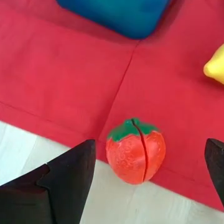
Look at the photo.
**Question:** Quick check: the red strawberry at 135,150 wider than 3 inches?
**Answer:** No.

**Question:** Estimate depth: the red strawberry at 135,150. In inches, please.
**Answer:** Approximately 5.0 inches.

